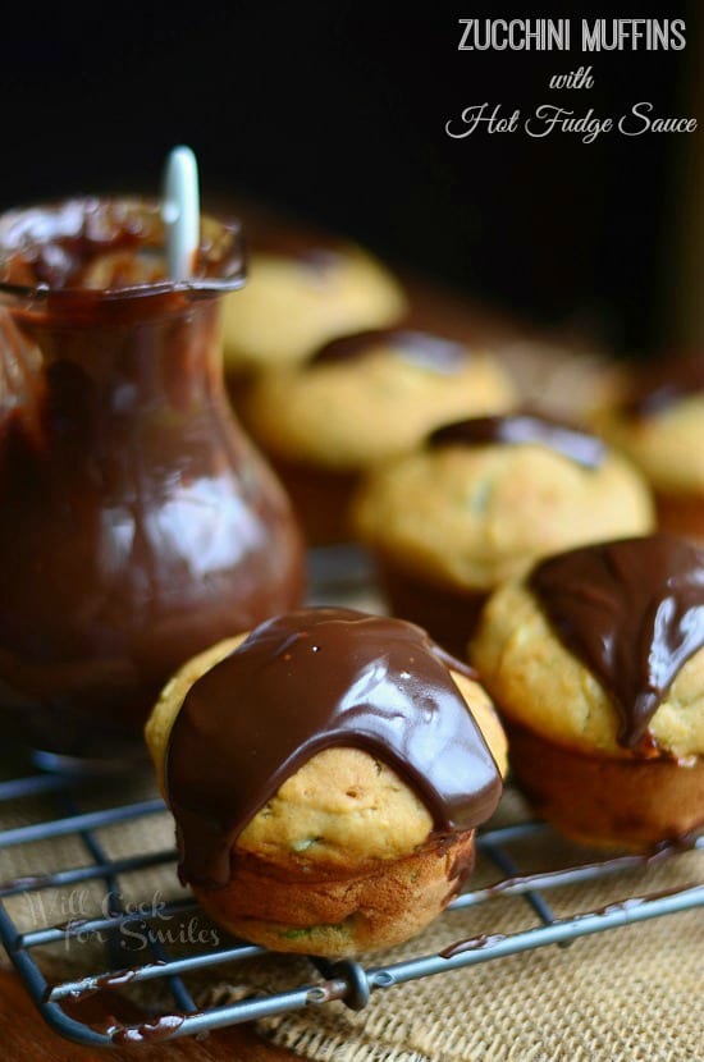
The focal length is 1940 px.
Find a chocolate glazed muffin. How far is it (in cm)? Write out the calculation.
Location: (325, 778)
Edge pixels: (246, 937), (407, 625)
Apparent size = √((407 − 246)² + (937 − 625)²) = 351 px
True size ≈ 6.6 cm
Distance from the camera = focal length × true size ÷ apparent size = 1940 × 6.6 ÷ 351 = 36.5 cm
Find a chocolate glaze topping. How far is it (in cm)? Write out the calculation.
Location: (312, 715)
Edge pixels: (167, 761), (461, 697)
Apparent size = √((461 − 167)² + (761 − 697)²) = 301 px
True size ≈ 5.7 cm
Distance from the camera = focal length × true size ÷ apparent size = 1940 × 5.7 ÷ 301 = 36.7 cm
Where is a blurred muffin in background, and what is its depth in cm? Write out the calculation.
Location: (490, 513)
Edge pixels: (375, 557), (626, 459)
Apparent size = √((626 − 375)² + (557 − 459)²) = 269 px
True size ≈ 6.7 cm
Distance from the camera = focal length × true size ÷ apparent size = 1940 × 6.7 ÷ 269 = 48.3 cm
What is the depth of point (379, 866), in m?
0.360
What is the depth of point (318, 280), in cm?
64.4
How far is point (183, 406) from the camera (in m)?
0.425
